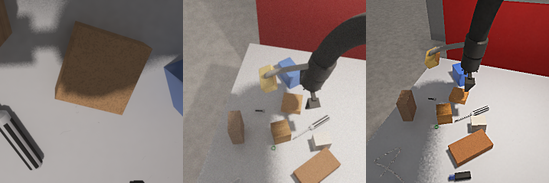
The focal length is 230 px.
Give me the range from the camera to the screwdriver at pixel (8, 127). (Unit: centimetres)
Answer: 20.3 centimeters.
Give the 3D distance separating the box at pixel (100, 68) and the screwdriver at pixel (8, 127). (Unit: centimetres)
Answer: 9.9 centimeters.
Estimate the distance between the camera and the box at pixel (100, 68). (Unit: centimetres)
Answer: 18.3 centimeters.
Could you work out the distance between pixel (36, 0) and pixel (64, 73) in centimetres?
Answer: 6.0 centimeters.
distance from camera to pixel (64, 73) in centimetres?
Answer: 18.0 centimeters.
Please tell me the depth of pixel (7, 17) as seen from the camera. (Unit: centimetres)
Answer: 17.5 centimeters.
